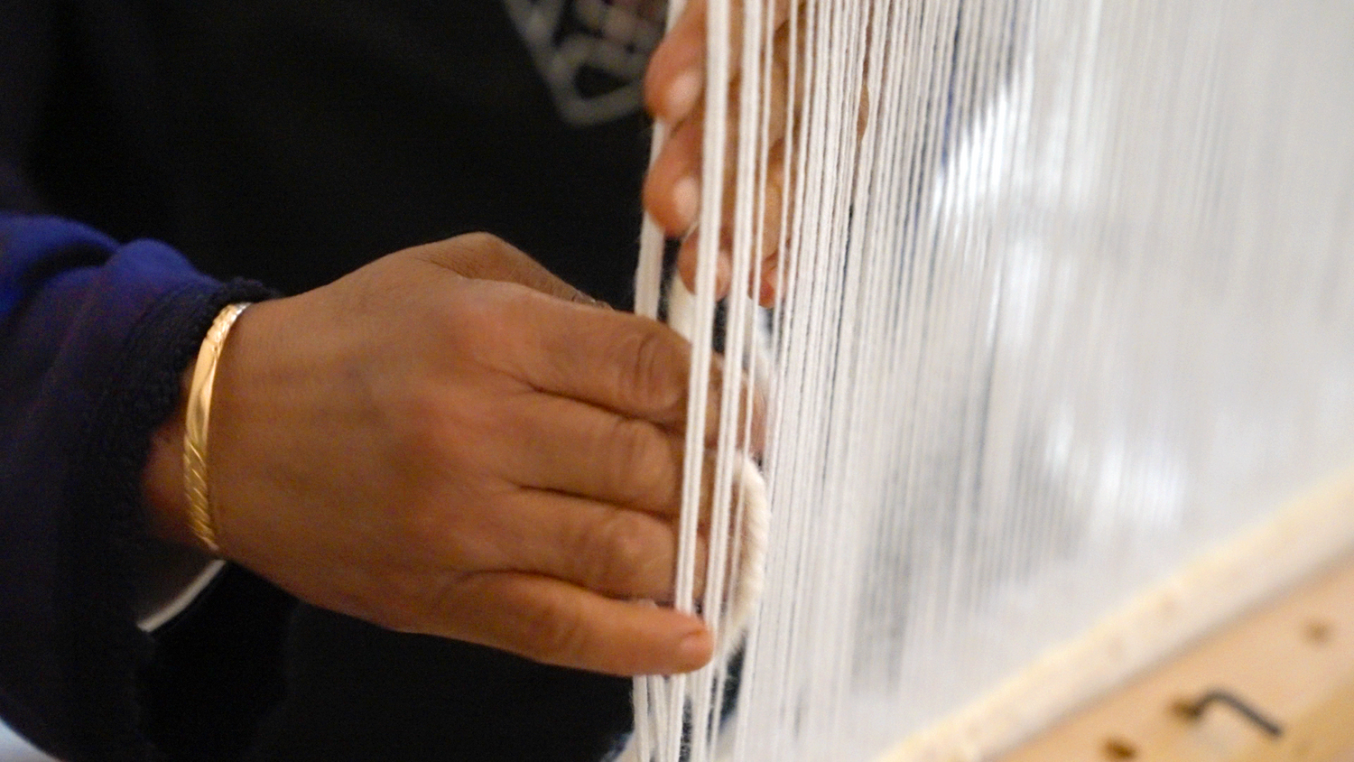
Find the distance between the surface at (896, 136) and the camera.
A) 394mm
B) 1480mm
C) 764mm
A) 394mm
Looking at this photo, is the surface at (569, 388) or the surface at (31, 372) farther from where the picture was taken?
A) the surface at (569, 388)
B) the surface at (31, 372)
B) the surface at (31, 372)
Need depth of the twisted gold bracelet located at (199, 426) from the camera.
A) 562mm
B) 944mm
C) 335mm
C) 335mm
